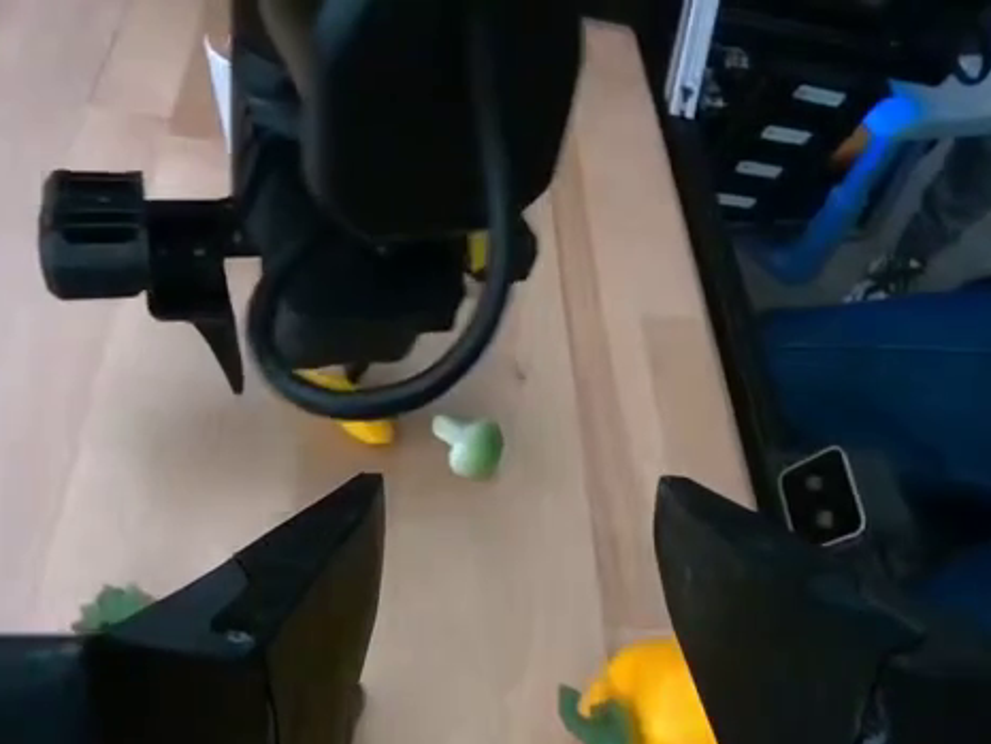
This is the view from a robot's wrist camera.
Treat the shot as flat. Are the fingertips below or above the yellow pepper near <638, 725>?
Above.
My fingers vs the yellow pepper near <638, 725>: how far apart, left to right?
Right 0.059 meters.
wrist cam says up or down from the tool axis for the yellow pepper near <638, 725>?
Down.
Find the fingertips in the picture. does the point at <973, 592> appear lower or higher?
Lower.
